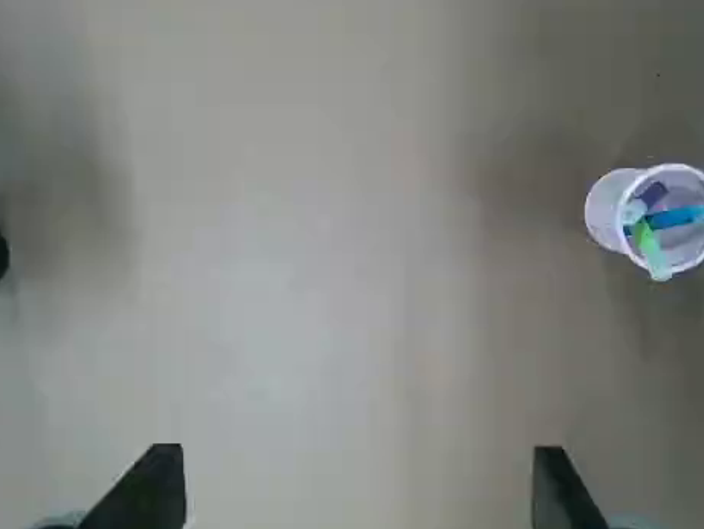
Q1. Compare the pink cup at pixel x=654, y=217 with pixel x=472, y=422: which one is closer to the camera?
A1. The pink cup at pixel x=654, y=217.

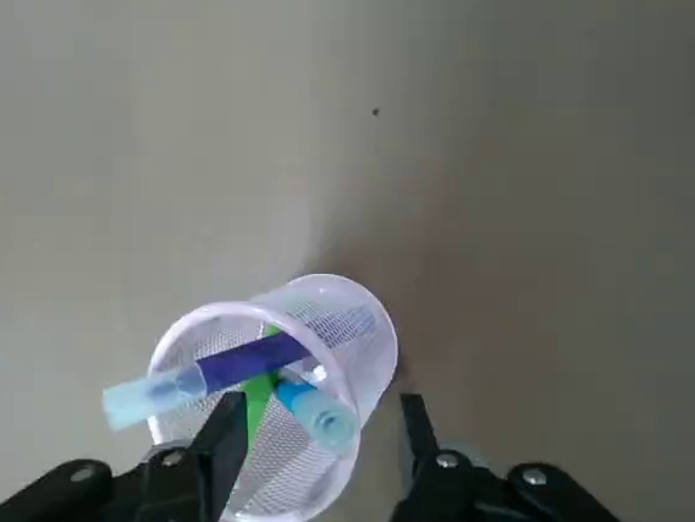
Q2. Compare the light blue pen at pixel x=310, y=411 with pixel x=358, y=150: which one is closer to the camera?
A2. The light blue pen at pixel x=310, y=411.

